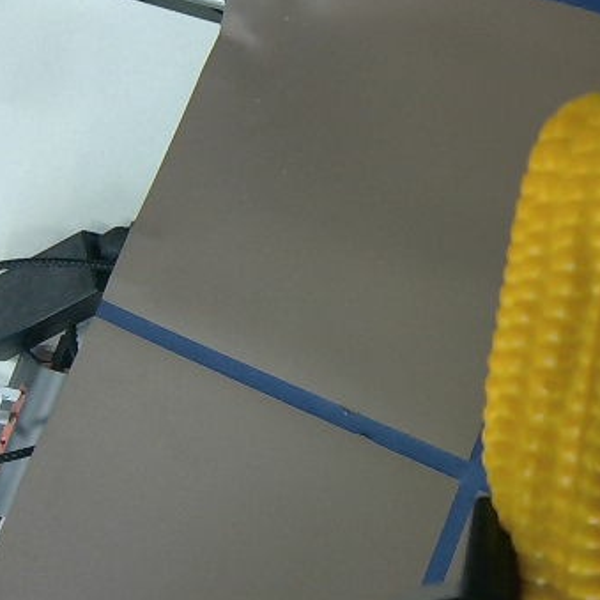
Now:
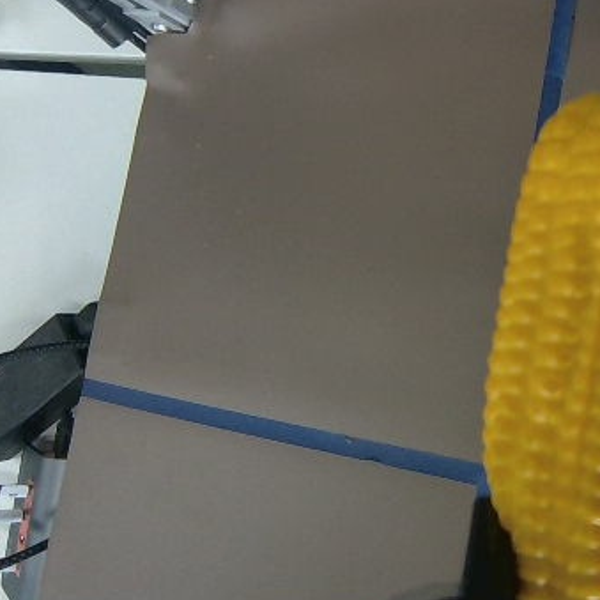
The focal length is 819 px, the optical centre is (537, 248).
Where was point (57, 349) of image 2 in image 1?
[77, 265]
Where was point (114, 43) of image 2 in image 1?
out of view
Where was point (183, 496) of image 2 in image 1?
[173, 431]
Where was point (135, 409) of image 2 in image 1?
[144, 339]
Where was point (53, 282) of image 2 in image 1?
[84, 199]
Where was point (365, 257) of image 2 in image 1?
[397, 241]
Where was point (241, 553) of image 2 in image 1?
[219, 497]
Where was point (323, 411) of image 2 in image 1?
[326, 379]
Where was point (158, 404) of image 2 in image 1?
[167, 338]
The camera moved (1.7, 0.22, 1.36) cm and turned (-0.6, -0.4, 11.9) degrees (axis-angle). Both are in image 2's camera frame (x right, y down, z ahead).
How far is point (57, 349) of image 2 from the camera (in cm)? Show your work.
In image 1: (77, 265)
Lens distortion: small
With the camera's turn undone = (77, 265) rotated by (0.6, 0.4, -11.9) degrees = (97, 350)
Shift in x = 97 - 57 = 40 px
Pixels from centre = 97 - 537 = -440 px
Depth = (focal length × move right - pixels from centre × move ahead) / shift = (819 × 1.7 - (-440) × 1.36) / 40 = (1392.3 - (-598.4)) / 40 = 1990.7 / 40 = 49.8 cm
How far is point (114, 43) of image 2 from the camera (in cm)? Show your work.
In image 1: out of view, so can't triangulate
Depth by eye ≈ 45.1 cm
